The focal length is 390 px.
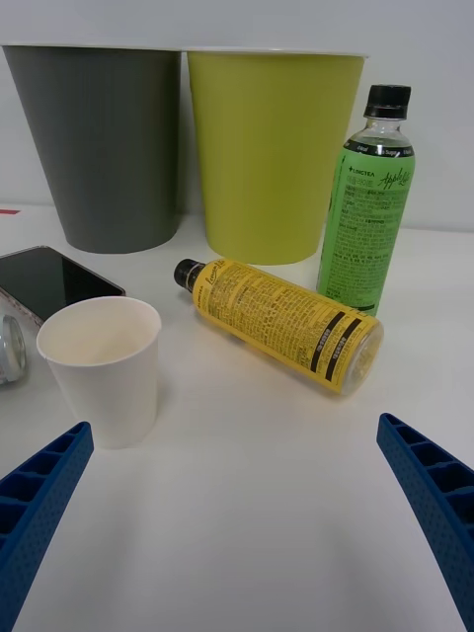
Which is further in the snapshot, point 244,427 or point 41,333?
point 244,427

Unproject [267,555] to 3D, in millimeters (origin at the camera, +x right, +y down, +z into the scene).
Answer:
(17, 130, 208)

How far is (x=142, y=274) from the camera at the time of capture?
468mm

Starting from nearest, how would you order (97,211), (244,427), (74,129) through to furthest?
1. (244,427)
2. (74,129)
3. (97,211)

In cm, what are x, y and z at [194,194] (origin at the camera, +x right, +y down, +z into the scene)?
(-6.6, -19.6, 61.8)

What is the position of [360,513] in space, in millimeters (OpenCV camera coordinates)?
(75, 117, 229)

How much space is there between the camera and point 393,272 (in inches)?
19.37

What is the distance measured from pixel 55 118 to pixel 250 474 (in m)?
0.40

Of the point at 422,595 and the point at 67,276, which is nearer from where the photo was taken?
the point at 422,595

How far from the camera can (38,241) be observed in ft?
1.76

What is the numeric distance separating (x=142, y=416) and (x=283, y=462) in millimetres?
99

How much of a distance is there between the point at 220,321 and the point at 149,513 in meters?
0.17

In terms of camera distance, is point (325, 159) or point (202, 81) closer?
point (202, 81)

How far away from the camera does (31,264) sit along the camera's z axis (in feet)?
1.34

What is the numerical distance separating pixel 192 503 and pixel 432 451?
0.517ft

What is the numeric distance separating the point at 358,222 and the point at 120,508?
27.1 centimetres

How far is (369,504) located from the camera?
23.4 cm

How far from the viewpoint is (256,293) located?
317 millimetres

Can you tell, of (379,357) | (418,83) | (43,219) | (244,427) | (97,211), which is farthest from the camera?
(43,219)

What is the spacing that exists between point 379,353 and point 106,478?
9.92 inches

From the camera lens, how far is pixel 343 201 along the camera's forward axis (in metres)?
0.32

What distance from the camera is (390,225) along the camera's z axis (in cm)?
32.0

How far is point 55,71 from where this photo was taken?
372 mm
